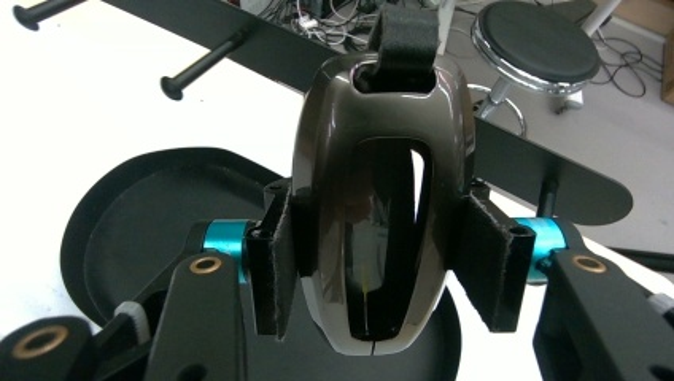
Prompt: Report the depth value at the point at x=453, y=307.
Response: Approximately 25.9 centimeters.

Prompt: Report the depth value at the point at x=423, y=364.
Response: Approximately 25.1 centimeters.

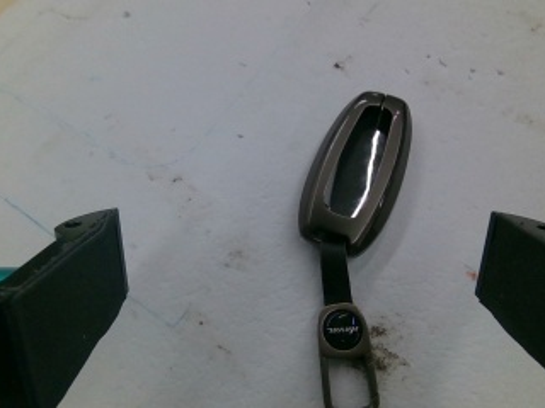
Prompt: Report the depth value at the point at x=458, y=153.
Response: Approximately 19.1 centimeters.

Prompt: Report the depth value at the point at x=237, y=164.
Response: Approximately 20.0 centimeters.

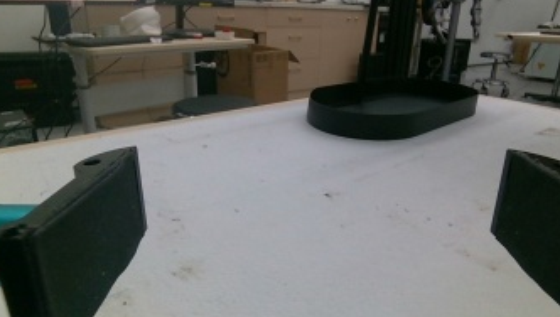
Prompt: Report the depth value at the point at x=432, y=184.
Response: Approximately 31.3 centimeters.

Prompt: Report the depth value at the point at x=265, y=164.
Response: Approximately 34.6 centimeters.

